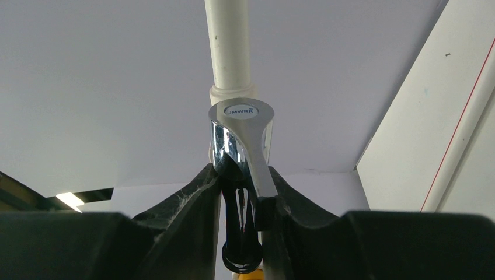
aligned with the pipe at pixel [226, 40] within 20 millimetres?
no
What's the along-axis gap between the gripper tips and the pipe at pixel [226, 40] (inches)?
2.4 inches
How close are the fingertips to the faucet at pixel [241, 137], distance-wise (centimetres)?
4.2 centimetres
